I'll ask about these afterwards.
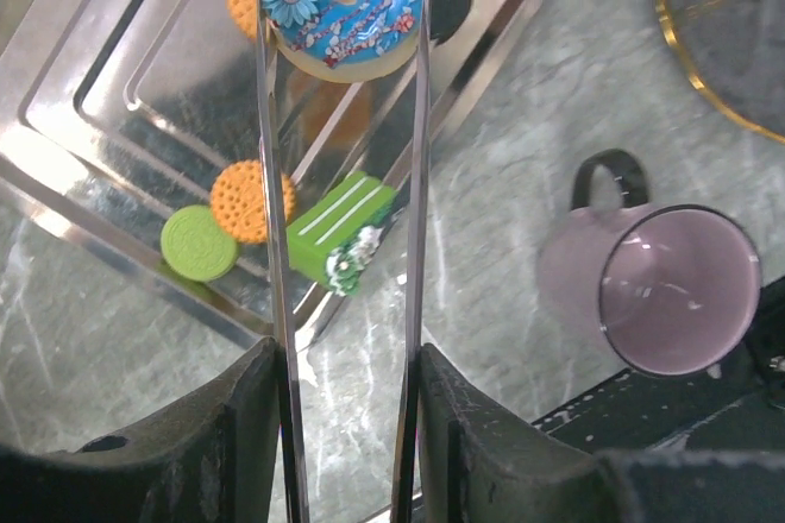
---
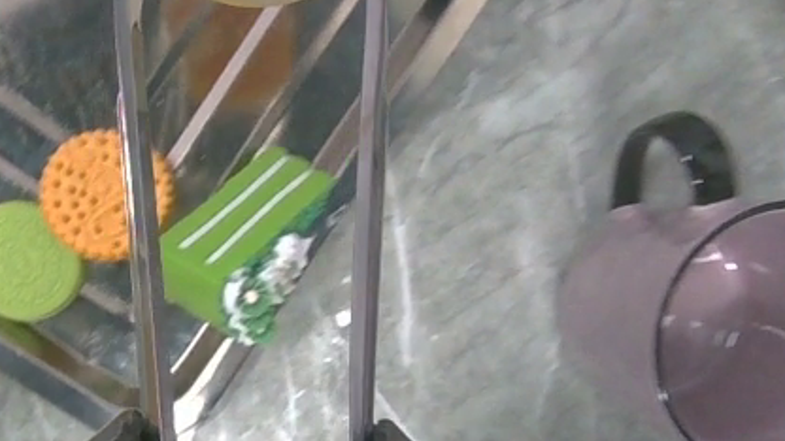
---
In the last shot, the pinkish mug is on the right.
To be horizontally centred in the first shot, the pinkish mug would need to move left.
